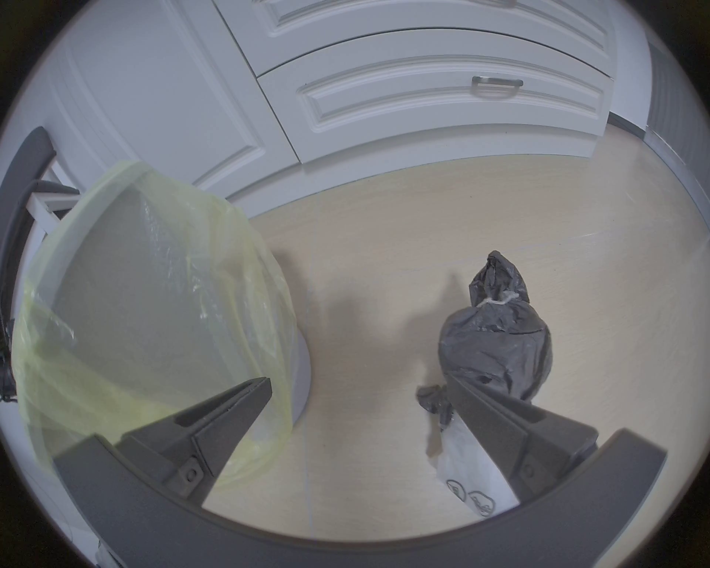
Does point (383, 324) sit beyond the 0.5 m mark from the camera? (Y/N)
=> N
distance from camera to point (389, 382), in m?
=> 0.194 m
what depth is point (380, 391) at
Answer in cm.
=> 19.2 cm
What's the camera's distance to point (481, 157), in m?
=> 0.330 m
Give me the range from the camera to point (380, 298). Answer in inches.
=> 9.7 in
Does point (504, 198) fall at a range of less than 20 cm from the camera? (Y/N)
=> N
